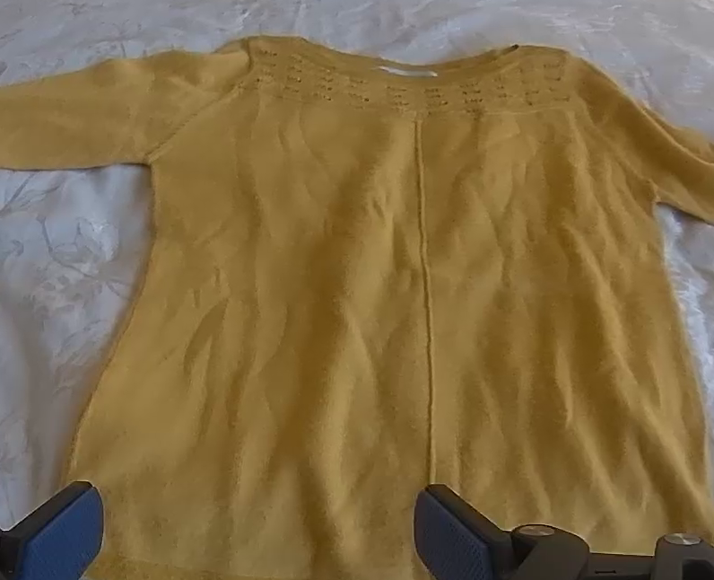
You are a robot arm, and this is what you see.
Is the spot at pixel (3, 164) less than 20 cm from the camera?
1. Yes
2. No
2
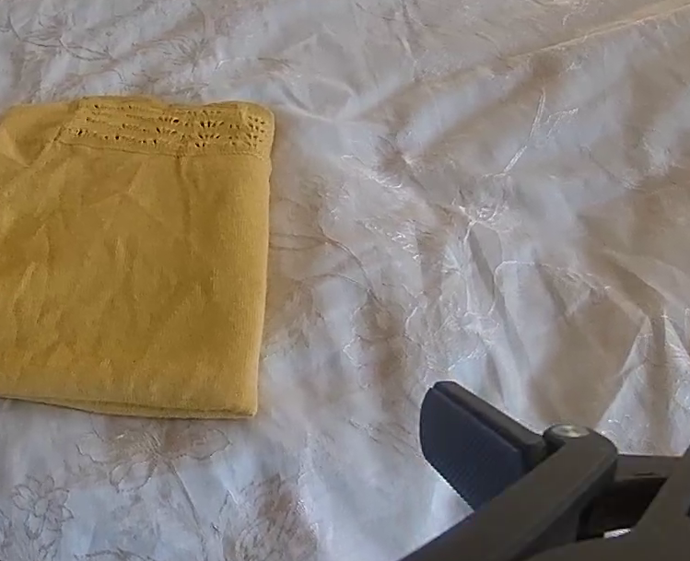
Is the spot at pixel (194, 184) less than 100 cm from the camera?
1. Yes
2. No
1
